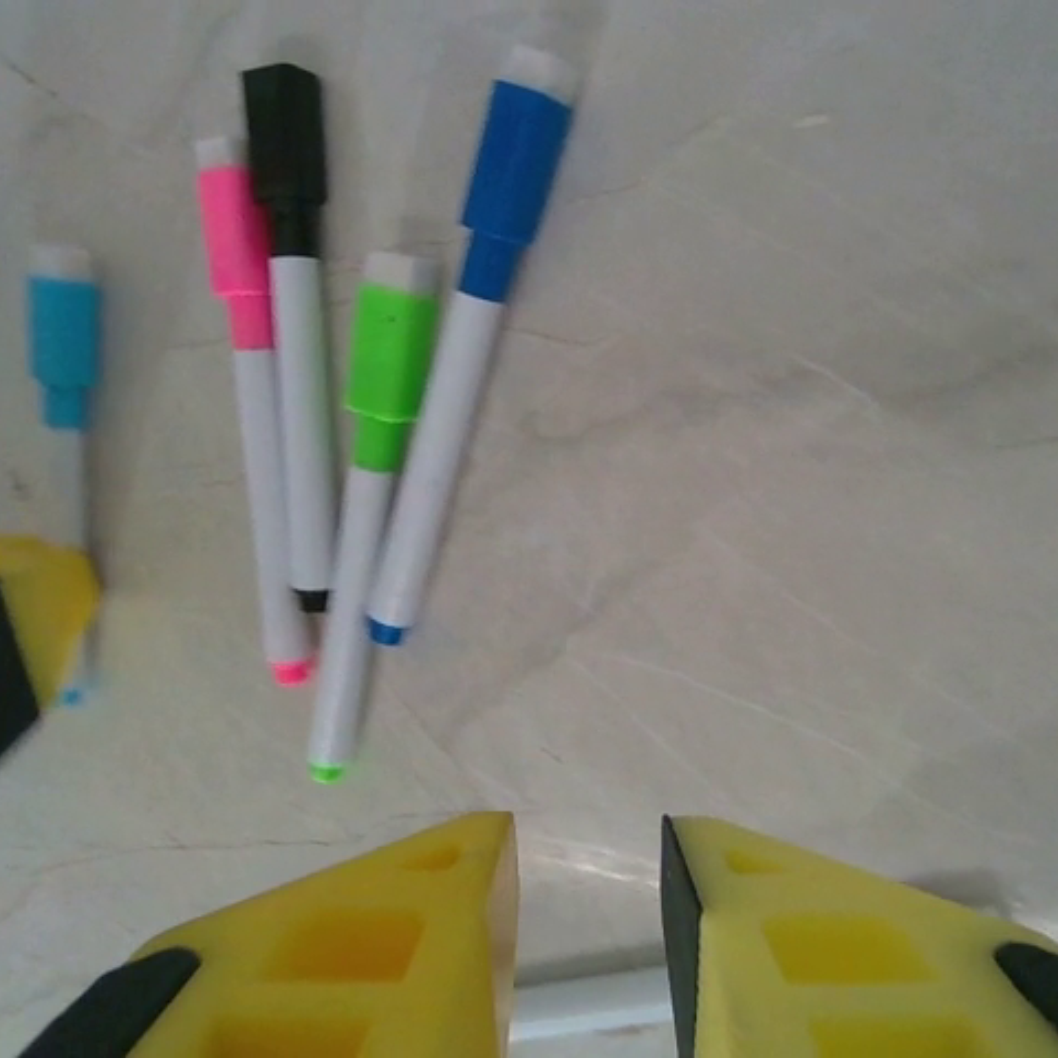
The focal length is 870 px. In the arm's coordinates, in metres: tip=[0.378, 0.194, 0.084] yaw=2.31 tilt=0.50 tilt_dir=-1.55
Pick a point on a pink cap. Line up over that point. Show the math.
Pink cap: at (230, 232)
Spot straight below the gripper: (737, 675)
Error right in the picture ≈ -0.099 m
Error up in the picture ≈ 0.084 m
Picture right, in the arm's axes = (cos(yaw), sin(yaw)) = (cos(2.31), sin(2.31)) = (-0.674, 0.739)
Picture up, in the arm's axes = (-sin(yaw), cos(yaw)) = (-0.739, -0.674)
Move = error right · picture right + error up · picture up = -0.099 · (-0.674, 0.739) + 0.084 · (-0.739, -0.674) = (0.005, -0.130) m
New position = tip + move = (0.378, 0.194) + (0.005, -0.130) = (0.383, 0.064) m
Length of the move = √(0.005² + (-0.130)²) = 0.130 m
Already lined up (within 0.02 m)? 0.130 ≥ 0.02, so no
